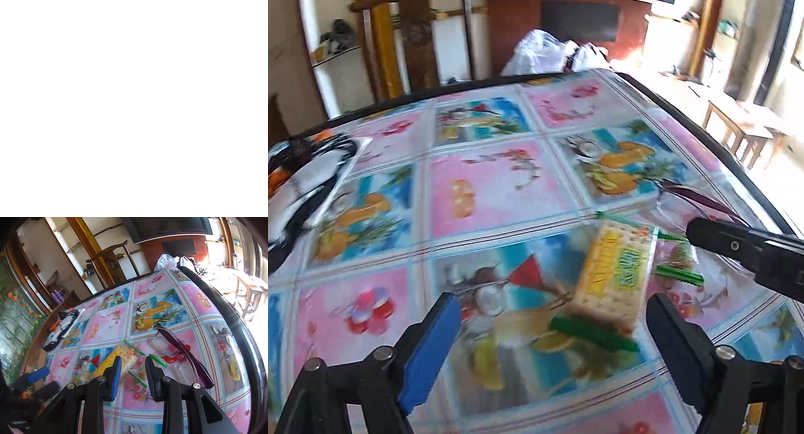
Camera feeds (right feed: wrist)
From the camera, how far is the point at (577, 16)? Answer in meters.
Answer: about 1.259 meters
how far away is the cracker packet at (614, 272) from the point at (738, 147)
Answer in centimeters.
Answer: about 138.3 centimeters
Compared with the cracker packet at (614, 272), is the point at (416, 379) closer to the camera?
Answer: yes
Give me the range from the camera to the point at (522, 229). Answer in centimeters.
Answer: about 23.6 centimeters
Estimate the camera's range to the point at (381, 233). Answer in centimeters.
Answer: about 23.2 centimeters
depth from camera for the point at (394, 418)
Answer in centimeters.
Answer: about 4.7 centimeters
